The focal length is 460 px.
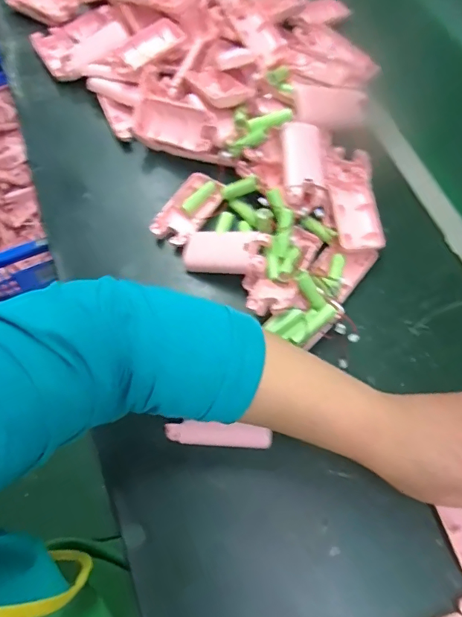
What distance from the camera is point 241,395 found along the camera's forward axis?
0.318 metres

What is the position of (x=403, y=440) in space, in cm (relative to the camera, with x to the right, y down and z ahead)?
(12.2, 9.3, 31.2)

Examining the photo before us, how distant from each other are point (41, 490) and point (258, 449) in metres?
0.279

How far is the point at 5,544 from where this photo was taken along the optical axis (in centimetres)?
24.6

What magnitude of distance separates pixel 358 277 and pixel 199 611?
33.7cm

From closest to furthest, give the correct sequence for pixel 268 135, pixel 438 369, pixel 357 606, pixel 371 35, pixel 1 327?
pixel 1 327 → pixel 357 606 → pixel 438 369 → pixel 268 135 → pixel 371 35

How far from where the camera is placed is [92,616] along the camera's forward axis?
0.855ft

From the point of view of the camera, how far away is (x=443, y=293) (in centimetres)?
47.4

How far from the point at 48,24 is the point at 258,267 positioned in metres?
0.512

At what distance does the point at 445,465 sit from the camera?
30.6 centimetres

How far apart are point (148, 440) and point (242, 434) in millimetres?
84

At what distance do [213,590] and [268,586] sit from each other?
0.044 m

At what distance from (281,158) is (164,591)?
0.428 meters

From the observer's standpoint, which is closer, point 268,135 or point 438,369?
point 438,369

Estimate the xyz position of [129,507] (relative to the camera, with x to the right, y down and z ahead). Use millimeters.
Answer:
(-86, 170, 382)

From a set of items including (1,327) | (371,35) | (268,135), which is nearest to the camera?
(1,327)

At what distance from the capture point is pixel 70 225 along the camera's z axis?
0.524 meters

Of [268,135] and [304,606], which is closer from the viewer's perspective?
[304,606]

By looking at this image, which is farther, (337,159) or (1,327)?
(337,159)

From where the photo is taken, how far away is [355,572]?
358mm

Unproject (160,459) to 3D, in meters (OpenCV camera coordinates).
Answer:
(-0.062, 0.134, 0.399)

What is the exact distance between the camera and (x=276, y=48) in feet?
1.870

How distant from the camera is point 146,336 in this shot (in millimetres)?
305
